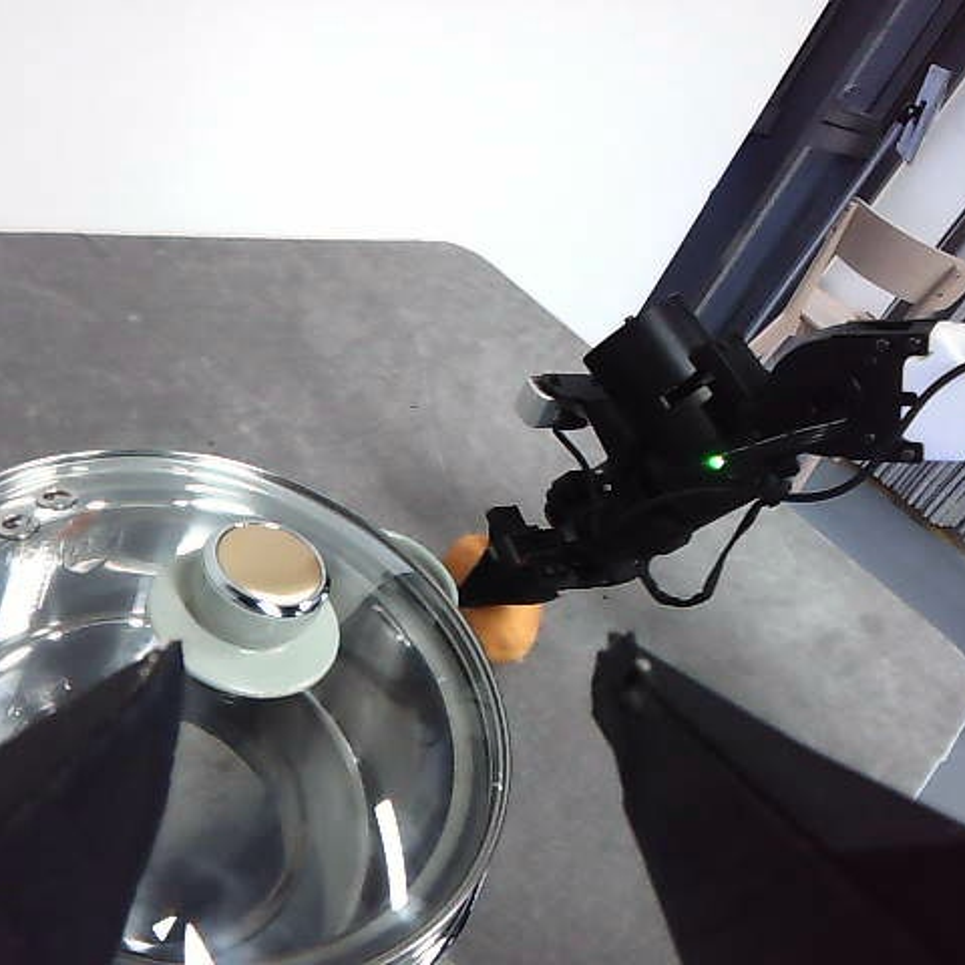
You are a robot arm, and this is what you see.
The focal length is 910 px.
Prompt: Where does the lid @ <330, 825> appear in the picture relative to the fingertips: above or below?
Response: Below

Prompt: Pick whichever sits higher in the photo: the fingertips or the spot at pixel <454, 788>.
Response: The fingertips

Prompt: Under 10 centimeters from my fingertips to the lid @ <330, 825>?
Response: No

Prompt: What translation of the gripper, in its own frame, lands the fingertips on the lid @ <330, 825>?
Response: Left by 2.9 centimeters; down by 22.6 centimeters; forward by 22.8 centimeters

